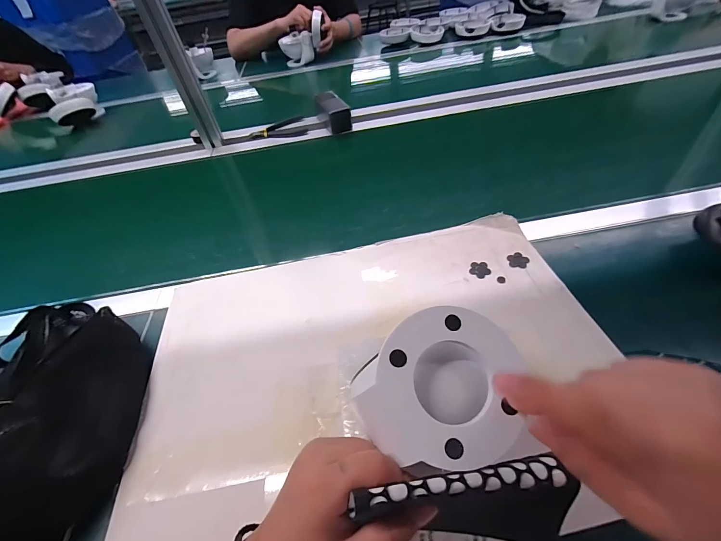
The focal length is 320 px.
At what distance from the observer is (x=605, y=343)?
33.9 centimetres

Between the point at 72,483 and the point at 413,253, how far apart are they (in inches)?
16.50

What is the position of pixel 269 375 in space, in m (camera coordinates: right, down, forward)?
(-0.098, 0.113, 0.348)

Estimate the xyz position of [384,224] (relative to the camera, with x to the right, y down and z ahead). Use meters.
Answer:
(0.038, -0.072, 0.504)

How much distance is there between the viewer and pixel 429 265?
0.431 metres

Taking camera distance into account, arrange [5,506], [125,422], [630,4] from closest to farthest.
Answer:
1. [5,506]
2. [125,422]
3. [630,4]

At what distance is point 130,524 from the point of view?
27.2cm

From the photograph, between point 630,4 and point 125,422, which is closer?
point 125,422

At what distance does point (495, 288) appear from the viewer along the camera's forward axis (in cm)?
40.0

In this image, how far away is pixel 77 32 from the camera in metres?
1.938

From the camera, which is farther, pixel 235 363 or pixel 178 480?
pixel 235 363

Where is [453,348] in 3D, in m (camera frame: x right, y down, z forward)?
(0.062, 0.052, 0.215)

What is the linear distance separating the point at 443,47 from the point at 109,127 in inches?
45.94

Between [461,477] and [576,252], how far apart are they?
0.362 metres

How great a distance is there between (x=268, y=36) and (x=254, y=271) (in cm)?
118.5

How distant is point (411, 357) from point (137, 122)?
125.8 centimetres

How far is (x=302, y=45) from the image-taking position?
3.585 feet

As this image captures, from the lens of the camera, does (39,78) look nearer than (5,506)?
No

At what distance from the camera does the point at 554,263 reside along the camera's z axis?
412 millimetres

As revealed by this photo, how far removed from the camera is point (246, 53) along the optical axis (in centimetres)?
124.7

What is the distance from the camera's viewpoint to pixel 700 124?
1.055 metres

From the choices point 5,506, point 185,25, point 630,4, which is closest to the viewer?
point 5,506

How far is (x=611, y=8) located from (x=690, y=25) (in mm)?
288
